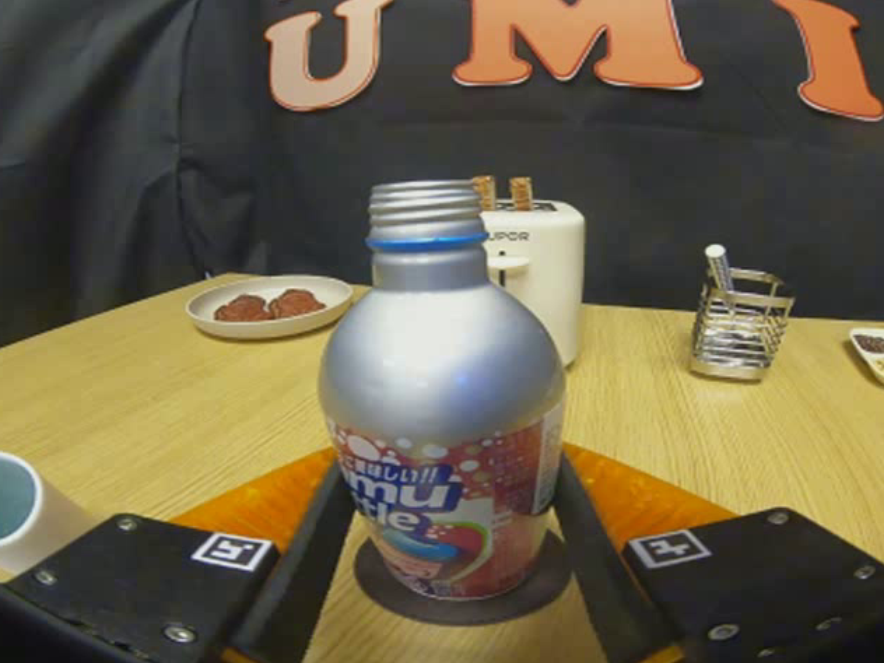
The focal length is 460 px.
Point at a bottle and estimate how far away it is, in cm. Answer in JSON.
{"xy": [442, 402], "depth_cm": 9.6}
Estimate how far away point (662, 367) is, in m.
0.393
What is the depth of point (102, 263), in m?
0.733
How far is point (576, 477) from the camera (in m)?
0.120
